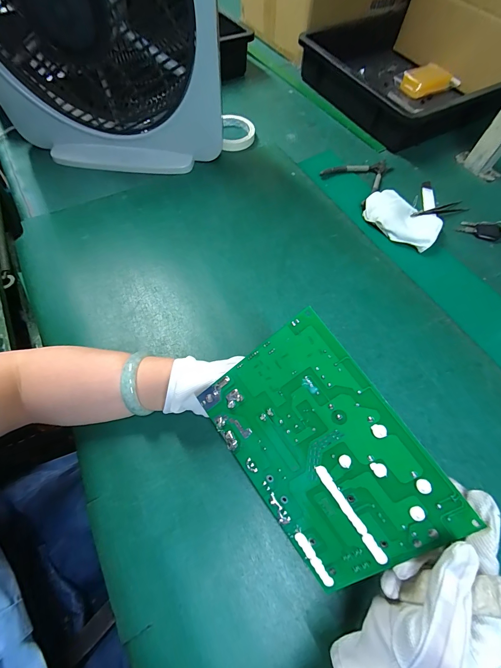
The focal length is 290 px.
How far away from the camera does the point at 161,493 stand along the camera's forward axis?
30.9 cm

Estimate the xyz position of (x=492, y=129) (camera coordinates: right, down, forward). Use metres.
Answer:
(0.442, -0.373, 0.531)

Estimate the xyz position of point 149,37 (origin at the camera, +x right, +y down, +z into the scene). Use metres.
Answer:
(-0.137, -0.401, 0.392)

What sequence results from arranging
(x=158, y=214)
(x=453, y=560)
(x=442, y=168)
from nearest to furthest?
(x=453, y=560) < (x=158, y=214) < (x=442, y=168)

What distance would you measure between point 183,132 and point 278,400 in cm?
50.0

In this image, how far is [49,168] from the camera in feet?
1.721

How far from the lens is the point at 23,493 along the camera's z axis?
1.353 ft

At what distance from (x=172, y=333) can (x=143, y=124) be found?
0.386 m

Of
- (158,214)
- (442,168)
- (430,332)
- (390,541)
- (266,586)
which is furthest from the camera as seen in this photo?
(442,168)

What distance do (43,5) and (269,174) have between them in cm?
36.0

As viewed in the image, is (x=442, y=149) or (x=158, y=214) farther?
(x=442, y=149)

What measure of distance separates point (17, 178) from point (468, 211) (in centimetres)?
81.0

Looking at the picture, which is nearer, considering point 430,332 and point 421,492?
point 421,492

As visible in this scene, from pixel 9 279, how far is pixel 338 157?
0.702 metres

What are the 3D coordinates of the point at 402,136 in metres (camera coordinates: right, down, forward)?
(0.304, -0.395, 0.580)

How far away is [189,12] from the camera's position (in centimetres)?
37.8

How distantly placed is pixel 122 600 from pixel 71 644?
13.0 centimetres

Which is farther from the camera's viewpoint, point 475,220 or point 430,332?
point 475,220

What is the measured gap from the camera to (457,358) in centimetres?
39.5

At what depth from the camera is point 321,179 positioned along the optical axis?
1.809 feet

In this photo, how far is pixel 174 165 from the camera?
53.5 centimetres

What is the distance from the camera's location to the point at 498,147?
0.540 metres

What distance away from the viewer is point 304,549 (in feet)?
0.813
